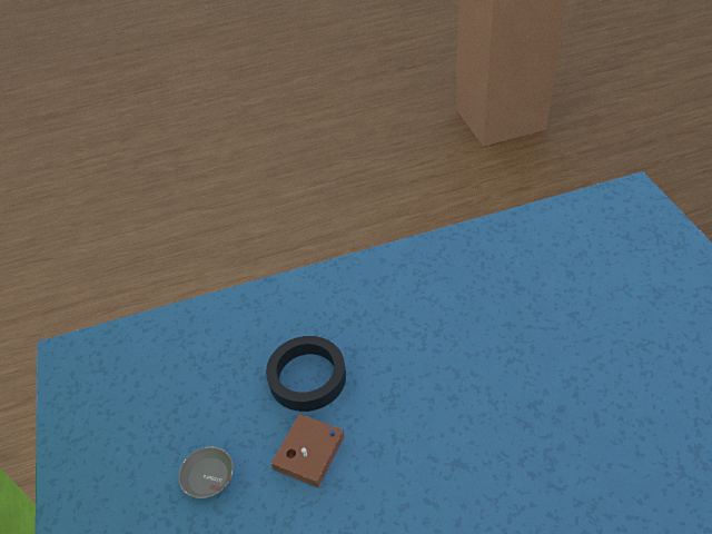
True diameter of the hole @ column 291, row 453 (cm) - 1.2 centimetres
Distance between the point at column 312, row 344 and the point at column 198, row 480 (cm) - 22.3 centimetres
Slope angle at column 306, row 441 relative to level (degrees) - 0 deg
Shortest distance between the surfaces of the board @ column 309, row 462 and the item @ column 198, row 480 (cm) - 4.5 centimetres
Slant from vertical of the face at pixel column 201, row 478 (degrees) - 90 deg
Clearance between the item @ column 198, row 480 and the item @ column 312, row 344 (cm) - 9.4 centimetres
